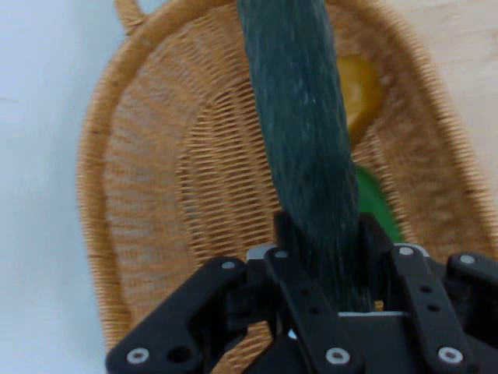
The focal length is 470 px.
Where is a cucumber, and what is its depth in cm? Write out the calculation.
Pixel: (288, 33)
Endpoints: (268, 161), (349, 146)
Apparent span = sqrt((349 - 268)**2 + (161 - 146)**2) = 82 px
Actual span ~ 3.1 cm
Distance from the camera = focal length * actual span / apparent span = 470 * 3.1 / 82 = 17.8 cm
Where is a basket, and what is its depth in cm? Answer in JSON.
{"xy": [177, 194], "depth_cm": 37.7}
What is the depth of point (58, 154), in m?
0.414
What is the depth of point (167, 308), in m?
0.123
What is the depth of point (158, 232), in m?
0.367
